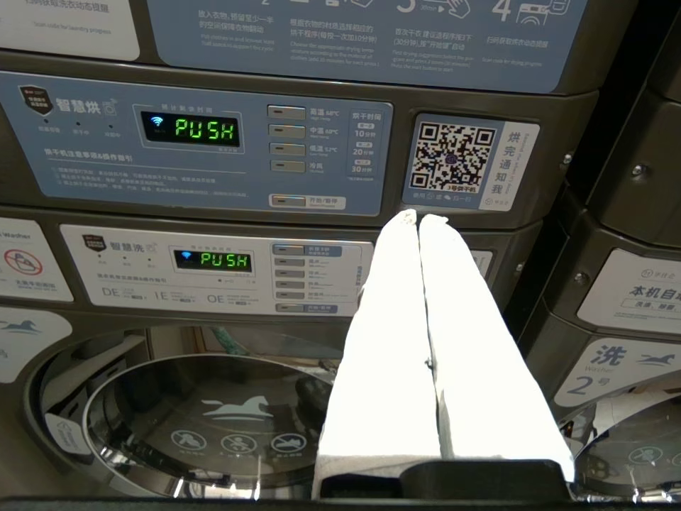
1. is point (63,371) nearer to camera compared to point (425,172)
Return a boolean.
false
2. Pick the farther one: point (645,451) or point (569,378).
point (645,451)
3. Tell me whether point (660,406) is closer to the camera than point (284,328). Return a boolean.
false
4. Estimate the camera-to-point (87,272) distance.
46.7 centimetres
